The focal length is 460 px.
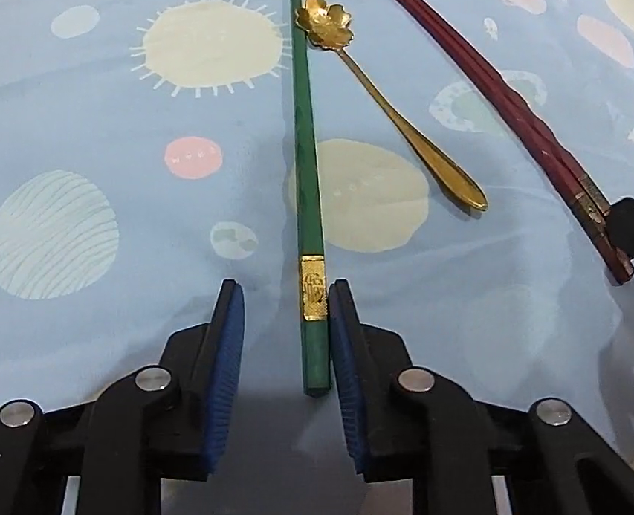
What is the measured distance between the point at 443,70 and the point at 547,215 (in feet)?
0.261

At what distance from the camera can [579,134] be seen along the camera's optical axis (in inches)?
7.11

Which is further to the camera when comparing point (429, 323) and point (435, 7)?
point (435, 7)

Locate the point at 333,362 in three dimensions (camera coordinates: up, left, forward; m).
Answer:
(-0.026, -0.004, 0.112)

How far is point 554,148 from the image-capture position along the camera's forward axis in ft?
0.558

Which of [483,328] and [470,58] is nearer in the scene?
[483,328]

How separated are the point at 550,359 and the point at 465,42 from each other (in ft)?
0.482

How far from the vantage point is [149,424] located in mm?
69

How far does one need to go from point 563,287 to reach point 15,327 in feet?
0.582

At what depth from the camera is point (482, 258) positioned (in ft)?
0.480

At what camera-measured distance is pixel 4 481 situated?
0.049m

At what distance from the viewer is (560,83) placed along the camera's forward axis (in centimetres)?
19.6

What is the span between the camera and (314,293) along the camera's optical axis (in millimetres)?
131

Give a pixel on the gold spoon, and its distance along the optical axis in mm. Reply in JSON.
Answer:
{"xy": [386, 107], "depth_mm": 171}

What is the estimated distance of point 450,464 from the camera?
0.202 feet

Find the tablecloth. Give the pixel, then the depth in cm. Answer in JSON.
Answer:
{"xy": [44, 107], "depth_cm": 14.9}

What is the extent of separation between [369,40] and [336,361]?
14.7 centimetres

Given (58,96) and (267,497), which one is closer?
(267,497)

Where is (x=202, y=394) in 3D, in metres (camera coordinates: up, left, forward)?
(-0.025, 0.020, 0.077)
